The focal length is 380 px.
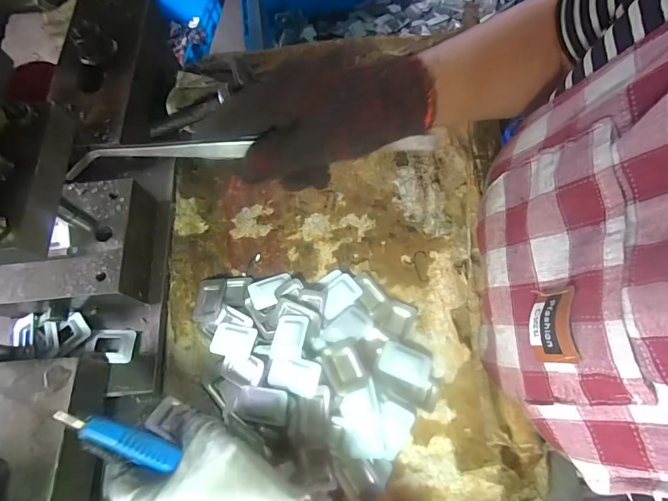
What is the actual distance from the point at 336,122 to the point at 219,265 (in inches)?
7.26

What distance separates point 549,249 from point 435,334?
12.8 centimetres

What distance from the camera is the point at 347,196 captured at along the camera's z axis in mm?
386

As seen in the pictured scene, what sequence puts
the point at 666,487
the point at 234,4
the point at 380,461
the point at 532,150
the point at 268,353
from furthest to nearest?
the point at 234,4
the point at 268,353
the point at 380,461
the point at 532,150
the point at 666,487

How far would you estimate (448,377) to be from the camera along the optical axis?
0.312m

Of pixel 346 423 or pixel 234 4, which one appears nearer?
pixel 346 423

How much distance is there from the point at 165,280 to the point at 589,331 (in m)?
0.318

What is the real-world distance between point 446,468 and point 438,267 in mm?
164

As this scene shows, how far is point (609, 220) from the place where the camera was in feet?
0.655

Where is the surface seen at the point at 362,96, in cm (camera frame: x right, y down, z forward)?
(1.9, -10.3, 25.3)

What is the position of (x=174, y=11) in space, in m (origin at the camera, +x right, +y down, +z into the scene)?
(-0.589, -0.882, 1.414)

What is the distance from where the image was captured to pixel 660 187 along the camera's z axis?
0.183 meters

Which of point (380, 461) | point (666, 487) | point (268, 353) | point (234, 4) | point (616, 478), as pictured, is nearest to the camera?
point (666, 487)

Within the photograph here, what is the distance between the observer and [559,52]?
12.13 inches

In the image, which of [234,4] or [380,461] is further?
[234,4]

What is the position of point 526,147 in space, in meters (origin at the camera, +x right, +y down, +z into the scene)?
(0.140, -0.075, 0.270)

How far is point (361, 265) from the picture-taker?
34.9cm

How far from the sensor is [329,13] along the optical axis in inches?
30.84

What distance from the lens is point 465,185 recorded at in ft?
1.248

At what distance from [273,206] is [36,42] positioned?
5.527ft

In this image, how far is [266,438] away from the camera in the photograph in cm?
29.3

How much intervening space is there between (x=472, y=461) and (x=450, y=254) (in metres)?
0.171

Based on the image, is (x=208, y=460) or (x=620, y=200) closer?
(x=620, y=200)
